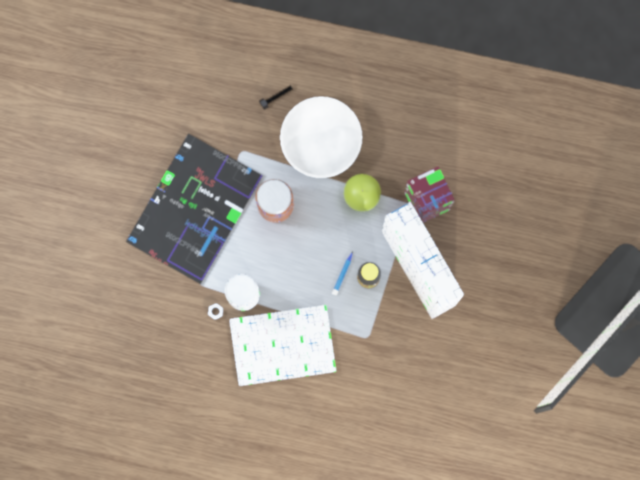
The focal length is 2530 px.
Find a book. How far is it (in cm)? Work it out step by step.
Location: (282, 345)
Opposite edges: (235, 352), (330, 338)
Apparent span = √((330 − 235)² + (352 − 338)²) = 96 px
Physical span ≈ 18.3 cm
Distance = focal length × physical span / apparent span = 2530 × 18.3 / 96 = 482.3 cm
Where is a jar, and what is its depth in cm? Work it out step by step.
Location: (274, 200)
Opposite edges: (256, 201), (293, 201)
Apparent span = 293 − 256 = 37 px
Physical span ≈ 6.9 cm
Distance = focal length × physical span / apparent span = 2530 × 6.9 / 37 = 471.8 cm
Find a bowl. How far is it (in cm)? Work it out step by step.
Location: (321, 137)
Opposite edges: (292, 109), (349, 165)
Apparent span = √((349 − 292)² + (165 − 109)²) = 80 px
Physical span ≈ 15.3 cm
Distance = focal length × physical span / apparent span = 2530 × 15.3 / 80 = 483.9 cm
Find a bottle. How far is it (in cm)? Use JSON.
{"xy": [369, 275], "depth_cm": 470.0}
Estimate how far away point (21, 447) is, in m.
4.812
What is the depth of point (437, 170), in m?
4.668
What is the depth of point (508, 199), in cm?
485.3
